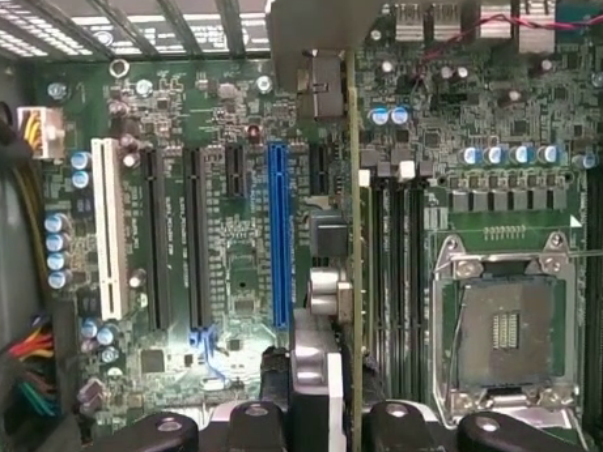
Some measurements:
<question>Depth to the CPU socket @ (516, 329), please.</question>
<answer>27.1cm.</answer>
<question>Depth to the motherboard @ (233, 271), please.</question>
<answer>25.8cm.</answer>
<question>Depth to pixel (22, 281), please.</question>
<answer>23.9cm.</answer>
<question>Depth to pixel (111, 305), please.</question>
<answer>24.3cm.</answer>
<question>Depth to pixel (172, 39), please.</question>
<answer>21.3cm.</answer>
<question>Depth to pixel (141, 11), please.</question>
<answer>17.5cm.</answer>
